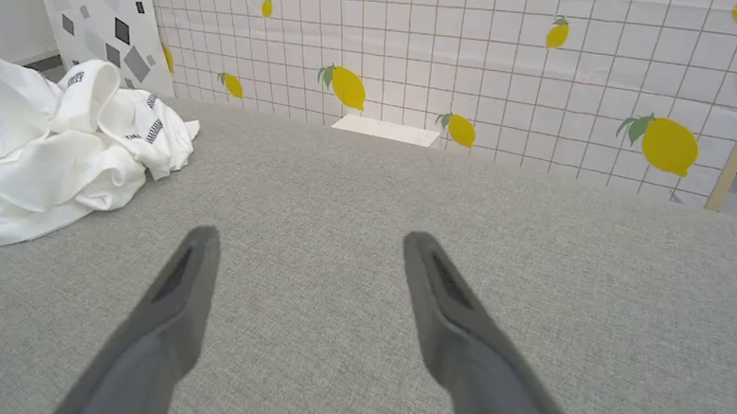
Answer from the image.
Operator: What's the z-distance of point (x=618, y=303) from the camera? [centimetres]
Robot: 27.7
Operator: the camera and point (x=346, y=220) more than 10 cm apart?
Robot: Yes
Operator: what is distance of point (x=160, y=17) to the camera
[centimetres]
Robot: 113.9
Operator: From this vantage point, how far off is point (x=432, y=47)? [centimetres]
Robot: 88.9
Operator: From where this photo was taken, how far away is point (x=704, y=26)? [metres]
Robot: 0.710
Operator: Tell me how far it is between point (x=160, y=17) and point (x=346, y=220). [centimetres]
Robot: 108.4
